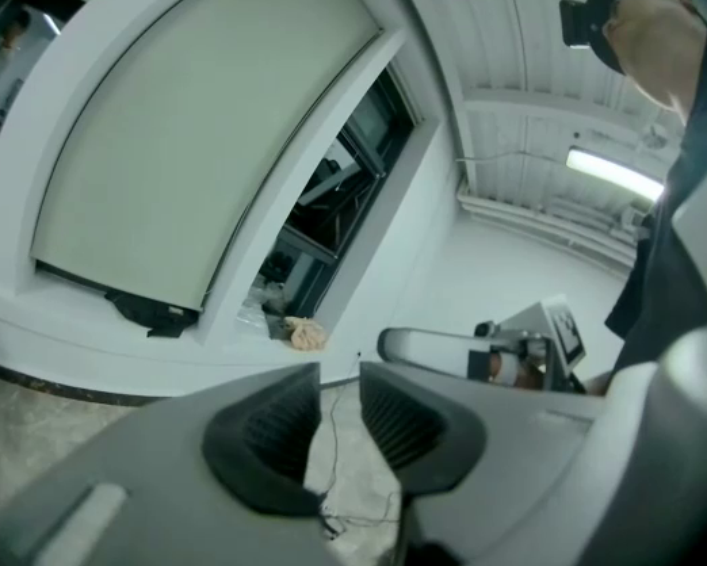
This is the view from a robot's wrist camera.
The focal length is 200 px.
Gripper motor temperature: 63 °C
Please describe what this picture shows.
The picture shows a tilted, wide-angle view past a gripper's dark jaws into a white-walled room with windows, a pale roller blind, a ceiling light and a partly visible person at the right.
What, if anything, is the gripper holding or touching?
The gripper is not holding anything.
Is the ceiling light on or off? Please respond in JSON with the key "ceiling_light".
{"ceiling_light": "on"}
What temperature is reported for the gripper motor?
The reported gripper motor temperature is 63 °C.
Where along the depth axis is the point at [344, 401], counting from the camera?
Estimated at 161.1 cm.
Of the point at [159, 328] and the point at [482, 358], is the latter farther from the camera?
no
Can you tell how far the point at [439, 138] is from the camera?
It's 144.3 cm away.
What distance is the blind seen at [190, 138] from the camera at?
Looks like 47.8 cm.
